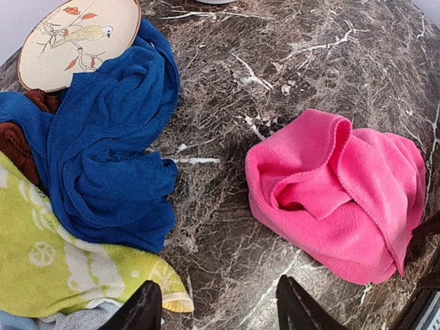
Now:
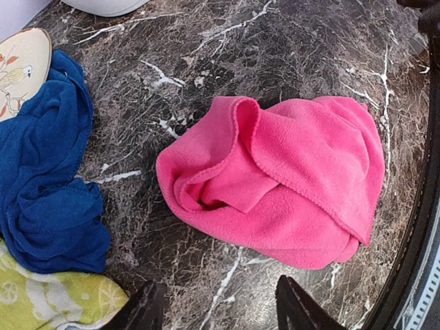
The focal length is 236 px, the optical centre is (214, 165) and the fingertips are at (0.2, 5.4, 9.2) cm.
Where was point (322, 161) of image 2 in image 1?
[387, 189]
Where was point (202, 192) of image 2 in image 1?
[282, 192]
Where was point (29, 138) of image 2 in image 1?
[104, 98]
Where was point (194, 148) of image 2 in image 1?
[286, 151]
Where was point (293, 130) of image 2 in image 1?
[371, 156]
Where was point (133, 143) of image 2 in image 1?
[216, 131]
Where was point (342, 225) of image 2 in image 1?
[390, 248]
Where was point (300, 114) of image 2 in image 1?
[376, 143]
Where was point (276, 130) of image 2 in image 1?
[358, 153]
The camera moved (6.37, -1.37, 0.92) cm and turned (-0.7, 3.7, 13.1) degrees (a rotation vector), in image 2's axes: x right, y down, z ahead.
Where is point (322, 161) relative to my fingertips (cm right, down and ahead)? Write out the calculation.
Match in image 1: (387, 189)
Lens distortion: too large to triangulate
Depth by eye ≈ 18.6 cm
Right of the camera ≈ 9.2 cm
Down from the camera ≈ -0.3 cm
Offset = (right, down, depth) - fingertips = (9.2, -0.3, 18.6) - (0.2, 5.4, 9.2) = (9.0, -5.7, 9.4) cm
Would the fingertips close on that exact spot? no
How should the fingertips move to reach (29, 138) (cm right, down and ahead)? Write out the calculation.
Match in image 1: (104, 98)
Lens distortion: too large to triangulate
Depth by eye ≈ 21.1 cm
Right of the camera ≈ -21.0 cm
Down from the camera ≈ -3.1 cm
Offset = (right, down, depth) - fingertips = (-21.0, -3.1, 21.1) - (0.2, 5.4, 9.2) = (-21.2, -8.5, 11.9) cm
Would the fingertips close on that exact spot? no
